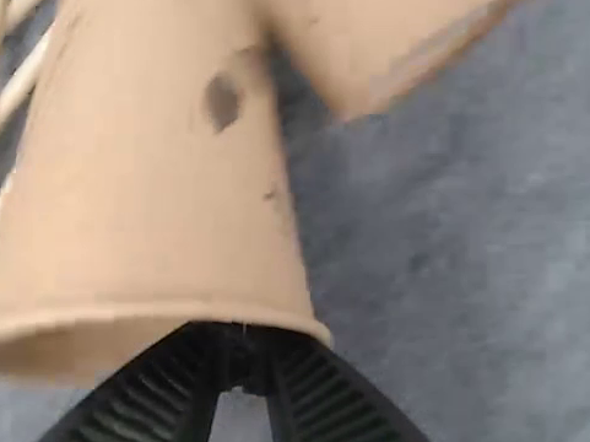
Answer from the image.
the spot at pixel (x=405, y=283) z distance from camera ... 16.3 cm
distance from camera to the spot at pixel (x=563, y=48) ... 17.9 cm
the spot at pixel (x=493, y=276) depth value ... 16.3 cm
